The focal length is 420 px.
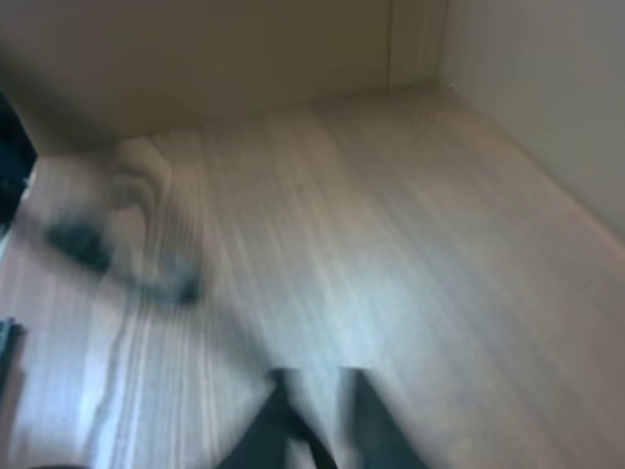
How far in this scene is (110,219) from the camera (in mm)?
636

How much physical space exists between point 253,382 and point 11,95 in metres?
0.637

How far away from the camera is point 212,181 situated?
26.74 inches

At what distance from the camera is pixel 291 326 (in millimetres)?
474

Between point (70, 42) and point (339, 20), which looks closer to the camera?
point (70, 42)

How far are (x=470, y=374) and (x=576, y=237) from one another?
9.85 inches

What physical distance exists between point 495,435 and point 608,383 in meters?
0.128

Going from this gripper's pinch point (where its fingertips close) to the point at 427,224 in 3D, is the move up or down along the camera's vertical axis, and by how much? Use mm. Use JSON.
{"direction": "up", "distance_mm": 48}

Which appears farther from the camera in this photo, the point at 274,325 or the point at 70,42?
the point at 70,42

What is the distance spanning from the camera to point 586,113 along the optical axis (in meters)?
0.528

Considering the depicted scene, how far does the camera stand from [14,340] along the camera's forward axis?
1.605ft

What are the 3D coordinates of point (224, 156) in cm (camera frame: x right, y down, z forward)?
(-14.8, -13.2, 72.5)

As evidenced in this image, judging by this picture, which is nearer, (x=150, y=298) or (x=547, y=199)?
(x=150, y=298)

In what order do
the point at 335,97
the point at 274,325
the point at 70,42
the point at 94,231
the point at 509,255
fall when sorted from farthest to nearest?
the point at 335,97 → the point at 70,42 → the point at 94,231 → the point at 509,255 → the point at 274,325

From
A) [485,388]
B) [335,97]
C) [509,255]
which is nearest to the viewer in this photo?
[485,388]

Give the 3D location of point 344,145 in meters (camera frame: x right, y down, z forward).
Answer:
(0.056, -0.152, 0.720)

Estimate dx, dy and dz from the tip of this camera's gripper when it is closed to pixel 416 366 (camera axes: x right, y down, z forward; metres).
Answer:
(0.103, 0.100, 0.330)

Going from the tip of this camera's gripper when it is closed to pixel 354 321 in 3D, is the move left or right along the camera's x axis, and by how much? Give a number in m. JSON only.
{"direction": "right", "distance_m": 0.045}

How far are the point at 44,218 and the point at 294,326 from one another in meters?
0.445

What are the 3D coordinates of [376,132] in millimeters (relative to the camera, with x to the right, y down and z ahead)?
(114, -180, 738)

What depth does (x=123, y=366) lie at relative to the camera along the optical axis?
45.9 centimetres

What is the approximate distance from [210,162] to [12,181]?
1540 millimetres

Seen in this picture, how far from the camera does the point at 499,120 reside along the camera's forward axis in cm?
70.4

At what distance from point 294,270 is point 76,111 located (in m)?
0.509

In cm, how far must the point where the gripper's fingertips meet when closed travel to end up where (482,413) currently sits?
35.5

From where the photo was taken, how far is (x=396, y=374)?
422 millimetres

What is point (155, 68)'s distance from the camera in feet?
2.369
